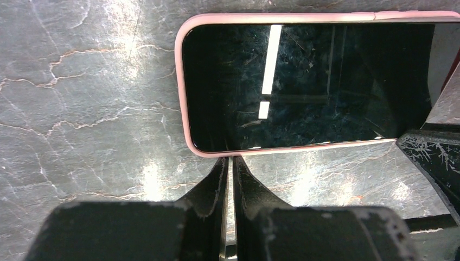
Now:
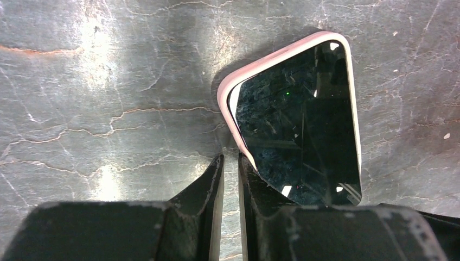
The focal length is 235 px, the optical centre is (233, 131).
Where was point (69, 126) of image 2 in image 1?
[6, 76]
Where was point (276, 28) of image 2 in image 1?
out of view
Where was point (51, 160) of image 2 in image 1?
[2, 116]
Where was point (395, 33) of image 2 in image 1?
out of view
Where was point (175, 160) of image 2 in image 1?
[136, 114]
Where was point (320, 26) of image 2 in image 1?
out of view
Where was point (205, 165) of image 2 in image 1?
[172, 120]
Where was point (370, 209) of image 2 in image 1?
on the gripper
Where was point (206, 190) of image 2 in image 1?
on the gripper
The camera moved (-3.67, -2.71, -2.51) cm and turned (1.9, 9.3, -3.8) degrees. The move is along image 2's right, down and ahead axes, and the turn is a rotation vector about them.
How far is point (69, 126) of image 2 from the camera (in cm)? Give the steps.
Same point in image 1: (6, 76)
Lens distortion: small
Without the rotation = (6, 76) rotated by (-1.9, -9.3, 3.8) degrees = (-74, 55)
Shift in x = -74 - 69 = -143 px
Pixels from centre = -74 - 233 = -307 px
Depth = (focal length * move right - pixels from centre * move ahead) / shift = (235 * (-3.67) - (-307) * (-2.51)) / (-143) = (-862.45 - 770.57) / (-143) = -1633.02 / (-143) = 11.4 cm
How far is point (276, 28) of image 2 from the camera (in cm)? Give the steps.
Same point in image 1: out of view, so can't triangulate
Depth by eye ~ 11.8 cm
